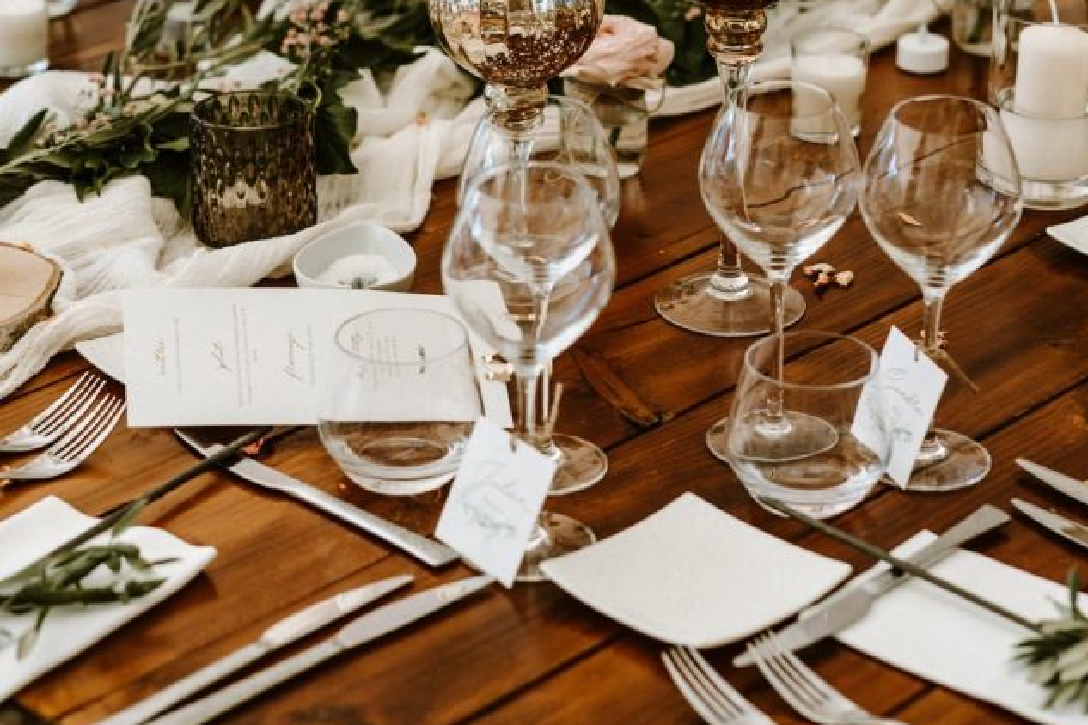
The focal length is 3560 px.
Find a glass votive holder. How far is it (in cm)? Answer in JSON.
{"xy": [1052, 91], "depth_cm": 215.5}
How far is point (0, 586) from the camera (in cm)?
170.2
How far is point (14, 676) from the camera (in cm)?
164.9
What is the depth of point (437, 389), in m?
1.79
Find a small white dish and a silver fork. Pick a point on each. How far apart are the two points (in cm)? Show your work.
Small white dish: at (696, 574), depth ≈ 173.8 cm
Silver fork: at (855, 717), depth ≈ 163.8 cm
Difference across the image ≈ 9.0 cm
Depth difference = 173.8 − 163.8 = 10.0 cm
Distance = √(difference across the image² + depth difference²) = √(9.0² + 10.0²) = 13.5 cm
